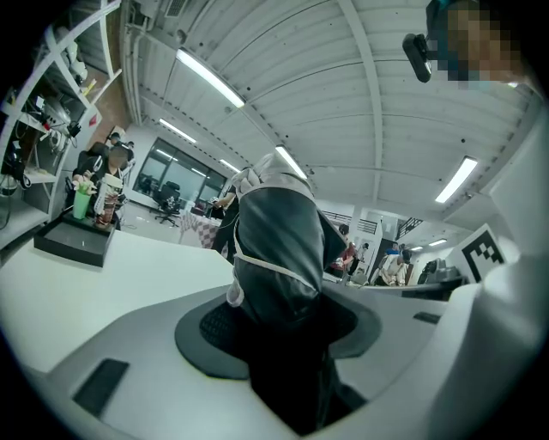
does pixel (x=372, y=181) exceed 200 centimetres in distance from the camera Yes.
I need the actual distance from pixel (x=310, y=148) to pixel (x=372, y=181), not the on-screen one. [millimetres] 1678 millimetres.
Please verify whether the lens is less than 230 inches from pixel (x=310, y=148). Yes.
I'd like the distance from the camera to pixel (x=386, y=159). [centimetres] 180.8 centimetres.
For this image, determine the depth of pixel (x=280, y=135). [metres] 2.456 metres.
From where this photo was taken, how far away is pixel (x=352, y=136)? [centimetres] 174.9 centimetres.
